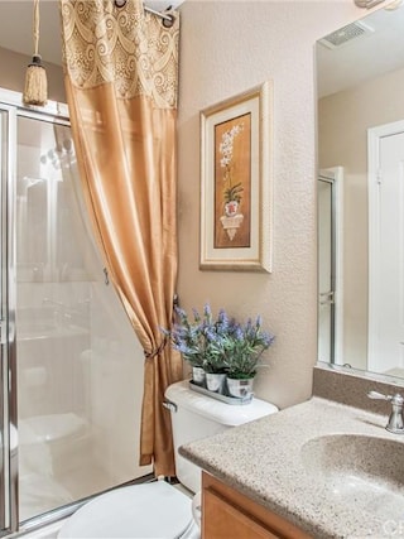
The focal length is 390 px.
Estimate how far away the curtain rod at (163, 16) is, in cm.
163.3
